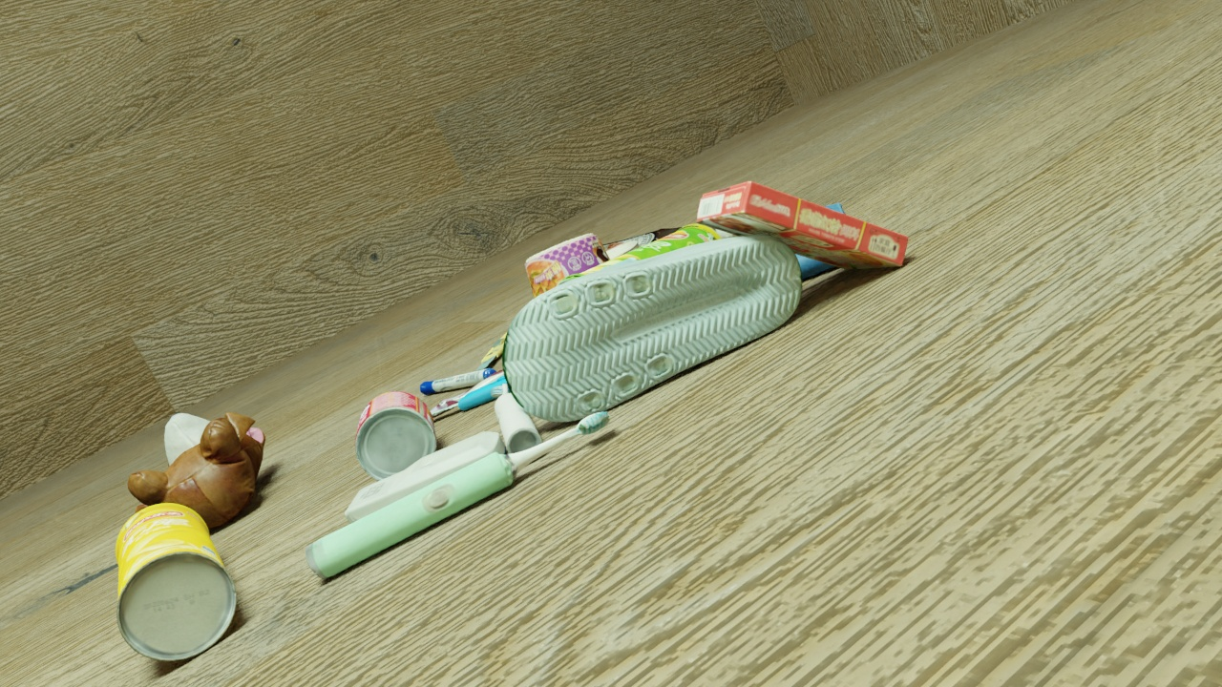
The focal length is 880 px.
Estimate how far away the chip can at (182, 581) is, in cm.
64.6
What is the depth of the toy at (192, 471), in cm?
93.5
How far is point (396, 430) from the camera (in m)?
0.728
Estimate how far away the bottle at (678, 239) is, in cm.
115.3
